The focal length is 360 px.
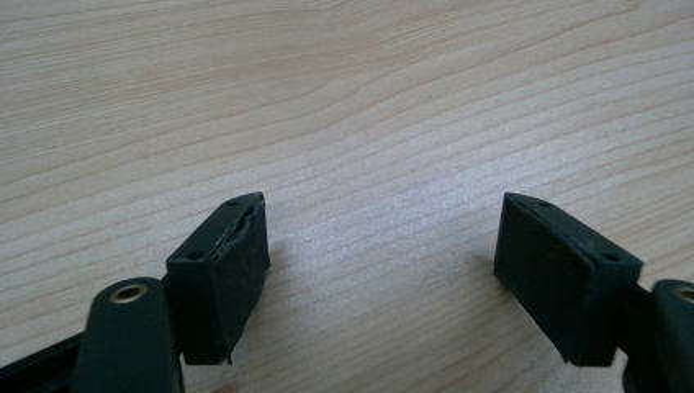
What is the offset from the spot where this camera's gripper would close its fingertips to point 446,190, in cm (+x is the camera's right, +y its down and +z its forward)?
(2.3, -0.9, 0.4)

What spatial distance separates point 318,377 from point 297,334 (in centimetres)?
1.2

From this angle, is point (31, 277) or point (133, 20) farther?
point (133, 20)

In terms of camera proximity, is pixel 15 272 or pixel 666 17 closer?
pixel 15 272

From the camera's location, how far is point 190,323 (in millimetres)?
64

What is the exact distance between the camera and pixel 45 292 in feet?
0.334

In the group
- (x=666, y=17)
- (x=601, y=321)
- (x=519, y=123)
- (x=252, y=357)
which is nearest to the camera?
(x=601, y=321)

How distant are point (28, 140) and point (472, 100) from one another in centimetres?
16.6

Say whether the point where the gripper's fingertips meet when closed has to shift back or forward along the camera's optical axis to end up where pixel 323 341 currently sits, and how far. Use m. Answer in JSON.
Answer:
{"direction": "back", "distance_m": 0.018}

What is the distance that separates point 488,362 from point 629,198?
7.4 centimetres

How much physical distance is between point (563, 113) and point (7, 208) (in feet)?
0.648

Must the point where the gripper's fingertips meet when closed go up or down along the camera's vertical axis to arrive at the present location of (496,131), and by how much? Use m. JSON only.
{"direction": "up", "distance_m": 0.031}

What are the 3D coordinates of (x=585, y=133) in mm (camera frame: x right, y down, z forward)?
(88, -23, 130)

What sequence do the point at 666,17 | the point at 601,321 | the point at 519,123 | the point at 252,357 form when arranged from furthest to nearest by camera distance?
the point at 666,17
the point at 519,123
the point at 252,357
the point at 601,321

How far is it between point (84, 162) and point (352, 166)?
0.310 ft

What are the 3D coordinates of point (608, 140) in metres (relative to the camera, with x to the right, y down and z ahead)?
(0.095, -0.021, 0.128)

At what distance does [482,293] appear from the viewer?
0.332ft

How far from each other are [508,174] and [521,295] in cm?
5.3

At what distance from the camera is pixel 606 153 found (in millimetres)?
125

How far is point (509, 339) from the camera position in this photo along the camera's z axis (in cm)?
9.5

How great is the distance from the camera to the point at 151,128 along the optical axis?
0.132 metres

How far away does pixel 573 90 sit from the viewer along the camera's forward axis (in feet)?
0.460

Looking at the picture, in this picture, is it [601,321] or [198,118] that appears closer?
[601,321]

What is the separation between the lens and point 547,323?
0.230 feet

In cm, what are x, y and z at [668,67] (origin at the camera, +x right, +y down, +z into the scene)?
(13.3, -5.3, 14.6)

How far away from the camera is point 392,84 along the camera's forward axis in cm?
14.2

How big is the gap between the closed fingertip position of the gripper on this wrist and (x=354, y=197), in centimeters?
1.1
